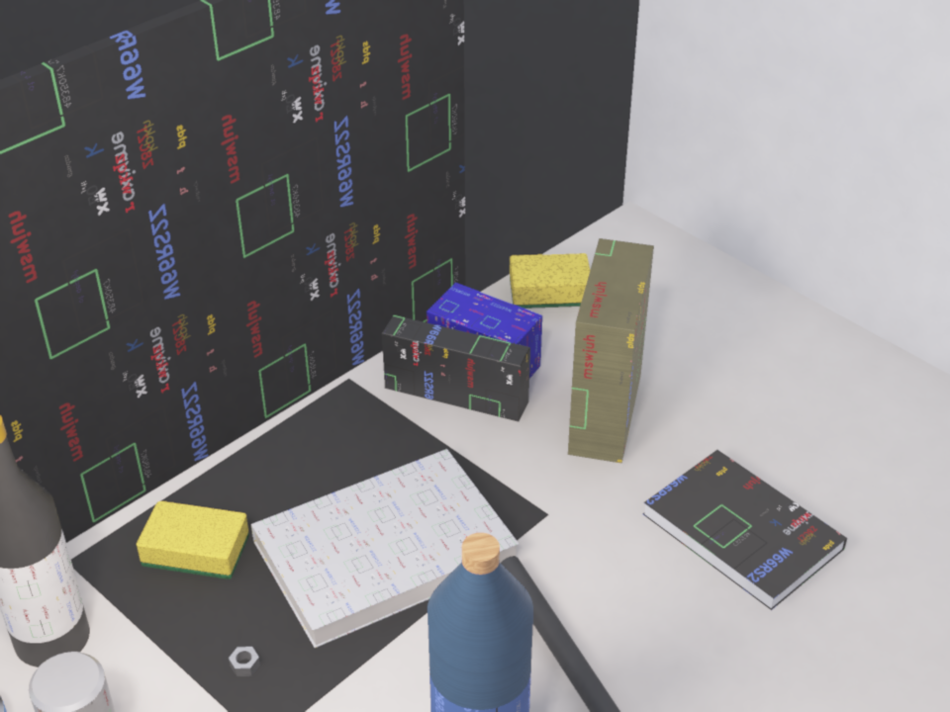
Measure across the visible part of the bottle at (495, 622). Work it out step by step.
Real span ≈ 8.6 cm
Opposite edges: (427, 622), (532, 622)
Span in the image = 532 - 427 = 105 px
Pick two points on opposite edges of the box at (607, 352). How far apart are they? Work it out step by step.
Real span ≈ 25.2 cm
Opposite edges: (596, 459), (619, 240)
Span in the image = √((619 - 596)² + (459 - 240)²) = 220 px
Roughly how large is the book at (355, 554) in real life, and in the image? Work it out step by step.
Real span ≈ 24.1 cm
Opposite edges: (280, 587), (485, 499)
Span in the image = √((485 - 280)² + (587 - 499)²) = 223 px
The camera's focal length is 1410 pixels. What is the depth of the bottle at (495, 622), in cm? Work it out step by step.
Distance from the camera = focal length · real span / span in the image = 1410 · 8.6 / 105 = 115.5 cm
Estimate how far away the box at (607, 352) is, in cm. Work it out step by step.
Distance from the camera = focal length · real span / span in the image = 1410 · 25.2 / 220 = 161.5 cm
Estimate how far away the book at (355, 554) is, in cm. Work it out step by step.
Distance from the camera = focal length · real span / span in the image = 1410 · 24.1 / 223 = 152.4 cm
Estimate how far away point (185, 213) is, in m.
1.920
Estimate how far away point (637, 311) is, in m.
1.515
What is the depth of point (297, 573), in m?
1.462
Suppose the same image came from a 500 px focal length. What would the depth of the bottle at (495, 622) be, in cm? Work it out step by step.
Distance from the camera = focal length · real span / span in the image = 500 · 8.6 / 105 = 41.0 cm
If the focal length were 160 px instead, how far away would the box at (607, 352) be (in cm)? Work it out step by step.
Distance from the camera = focal length · real span / span in the image = 160 · 25.2 / 220 = 18.3 cm
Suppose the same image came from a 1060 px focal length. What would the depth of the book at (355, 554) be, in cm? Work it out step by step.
Distance from the camera = focal length · real span / span in the image = 1060 · 24.1 / 223 = 114.6 cm
